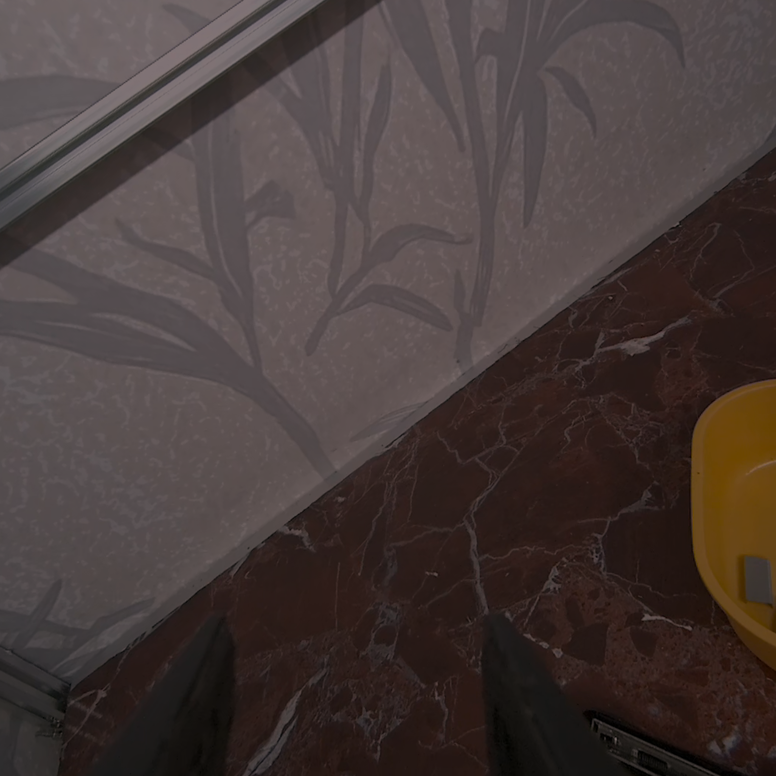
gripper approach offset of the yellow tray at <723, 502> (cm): 19.6
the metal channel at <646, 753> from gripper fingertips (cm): 26.4
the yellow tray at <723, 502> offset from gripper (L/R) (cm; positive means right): 25.3
